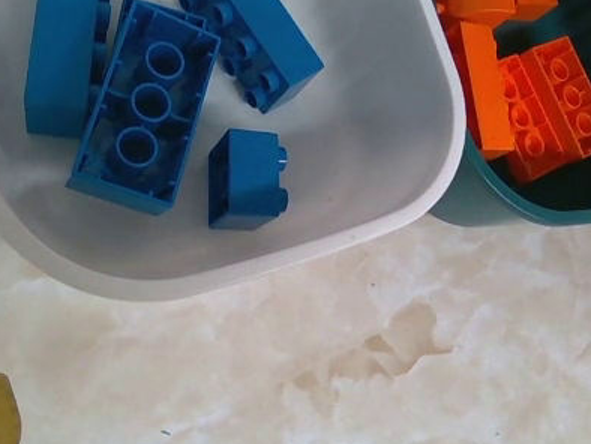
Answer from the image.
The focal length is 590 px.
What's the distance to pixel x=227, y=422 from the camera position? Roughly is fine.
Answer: 226 millimeters from the camera.
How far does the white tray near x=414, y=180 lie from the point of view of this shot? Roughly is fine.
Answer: 214 millimeters or so.
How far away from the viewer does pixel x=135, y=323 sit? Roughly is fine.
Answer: Pixel x=135, y=323 sits about 220 millimeters away.
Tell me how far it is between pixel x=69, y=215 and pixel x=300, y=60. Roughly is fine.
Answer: Around 104 millimeters.
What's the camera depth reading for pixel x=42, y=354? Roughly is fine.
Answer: The camera is 206 millimeters from pixel x=42, y=354.
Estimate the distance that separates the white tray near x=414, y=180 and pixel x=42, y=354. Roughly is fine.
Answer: That's roughly 144 millimeters.
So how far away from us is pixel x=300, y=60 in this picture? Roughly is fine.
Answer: Roughly 228 millimeters.
